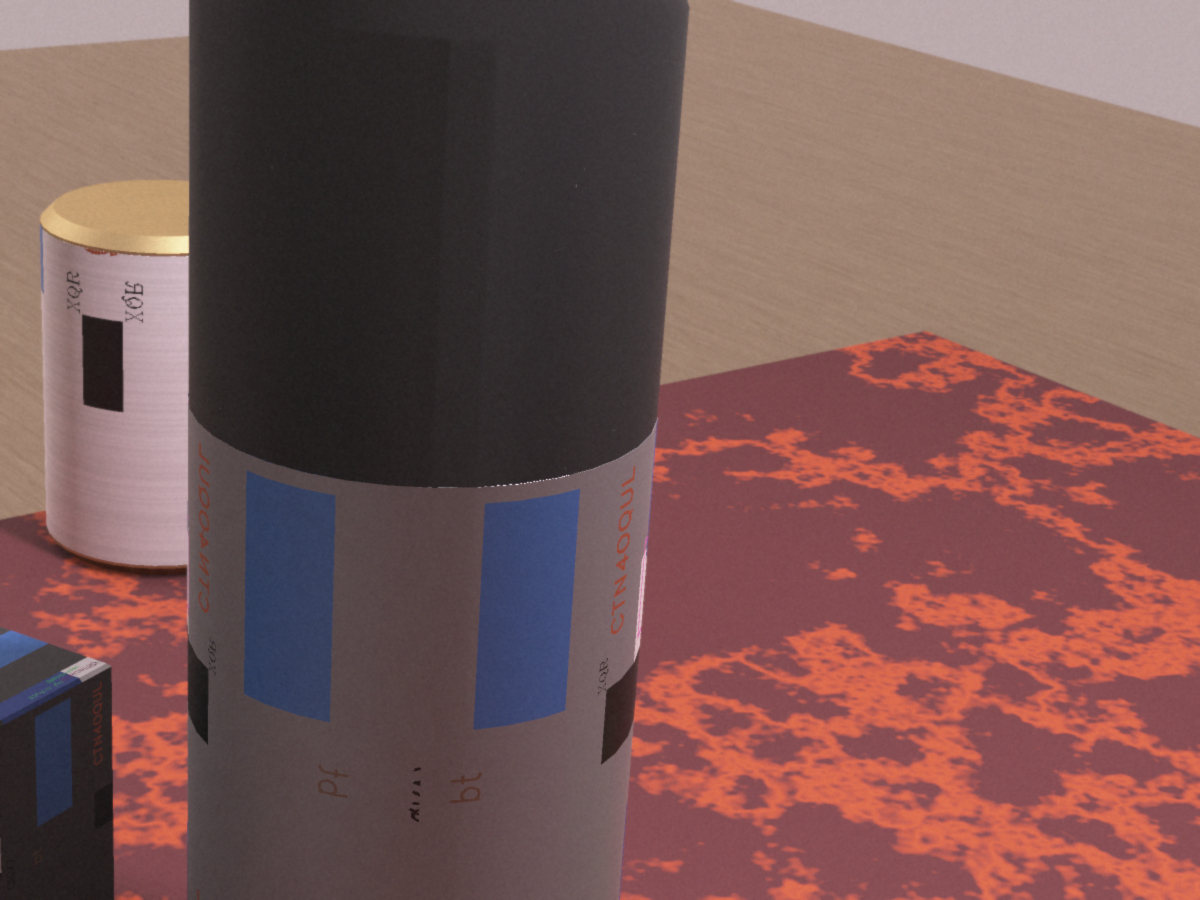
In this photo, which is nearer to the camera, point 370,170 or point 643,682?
point 370,170

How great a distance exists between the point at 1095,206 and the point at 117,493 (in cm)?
413.2

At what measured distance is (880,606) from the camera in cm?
73.8

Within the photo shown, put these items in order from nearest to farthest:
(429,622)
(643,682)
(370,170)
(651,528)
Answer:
(370,170), (429,622), (643,682), (651,528)

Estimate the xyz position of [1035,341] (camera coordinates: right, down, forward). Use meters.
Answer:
(0.712, -0.177, 3.781)

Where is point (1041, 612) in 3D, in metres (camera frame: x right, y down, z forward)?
(0.142, 0.052, 0.742)

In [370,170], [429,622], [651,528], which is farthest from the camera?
[651,528]

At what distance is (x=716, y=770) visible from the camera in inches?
24.81

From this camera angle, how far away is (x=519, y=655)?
1.354ft

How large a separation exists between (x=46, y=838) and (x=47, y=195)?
386.4 centimetres

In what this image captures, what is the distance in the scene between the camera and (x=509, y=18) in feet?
1.216

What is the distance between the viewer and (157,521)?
0.714m

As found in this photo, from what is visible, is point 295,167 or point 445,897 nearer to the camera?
point 295,167

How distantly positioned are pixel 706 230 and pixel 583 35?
3.931m

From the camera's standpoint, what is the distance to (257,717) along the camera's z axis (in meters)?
0.421

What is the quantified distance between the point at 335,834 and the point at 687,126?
4.732 m

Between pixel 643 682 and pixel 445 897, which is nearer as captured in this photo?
pixel 445 897

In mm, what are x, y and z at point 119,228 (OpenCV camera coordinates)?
(-144, -66, 691)

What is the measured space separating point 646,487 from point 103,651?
292 mm

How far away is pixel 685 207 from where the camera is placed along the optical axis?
4.433 m

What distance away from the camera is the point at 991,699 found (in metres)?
0.681

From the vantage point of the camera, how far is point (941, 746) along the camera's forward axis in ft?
2.138

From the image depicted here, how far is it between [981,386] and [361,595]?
58.3cm
